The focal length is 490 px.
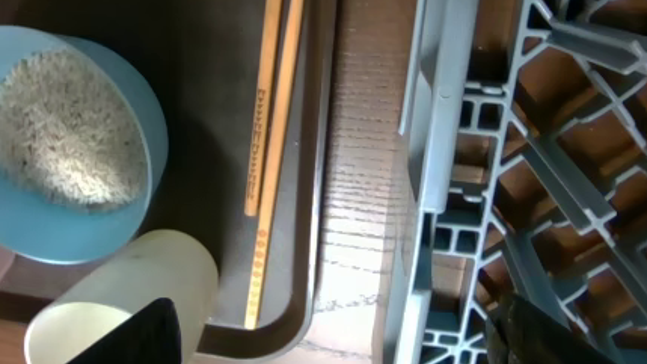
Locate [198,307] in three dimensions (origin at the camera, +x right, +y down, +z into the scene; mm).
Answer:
(-67, 67, 266)

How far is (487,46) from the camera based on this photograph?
0.227 metres

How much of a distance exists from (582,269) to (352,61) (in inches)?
6.36

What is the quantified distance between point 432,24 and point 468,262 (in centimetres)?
14.1

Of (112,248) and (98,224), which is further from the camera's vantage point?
(98,224)

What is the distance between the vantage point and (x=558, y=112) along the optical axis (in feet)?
0.762

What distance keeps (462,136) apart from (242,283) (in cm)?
15.6

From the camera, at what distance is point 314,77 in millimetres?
243

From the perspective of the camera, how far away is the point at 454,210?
0.254m

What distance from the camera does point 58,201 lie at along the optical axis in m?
0.280

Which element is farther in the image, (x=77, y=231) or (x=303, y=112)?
(x=77, y=231)

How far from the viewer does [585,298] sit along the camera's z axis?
26.9 centimetres

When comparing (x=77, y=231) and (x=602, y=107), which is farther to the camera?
(x=77, y=231)

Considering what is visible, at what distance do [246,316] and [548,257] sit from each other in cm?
18.0

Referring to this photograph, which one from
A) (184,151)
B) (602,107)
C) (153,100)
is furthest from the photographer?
(184,151)

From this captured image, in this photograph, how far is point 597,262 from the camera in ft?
0.822

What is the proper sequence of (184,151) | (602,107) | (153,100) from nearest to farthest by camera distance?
(602,107)
(153,100)
(184,151)

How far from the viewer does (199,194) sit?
28.1 cm

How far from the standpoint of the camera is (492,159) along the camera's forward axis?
0.236m

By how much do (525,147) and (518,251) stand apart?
0.164ft

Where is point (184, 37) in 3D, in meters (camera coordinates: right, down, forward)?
(-0.071, -0.074, 0.247)

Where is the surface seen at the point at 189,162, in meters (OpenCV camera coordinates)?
(-0.075, -0.011, 0.274)

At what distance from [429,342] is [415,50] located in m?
0.166
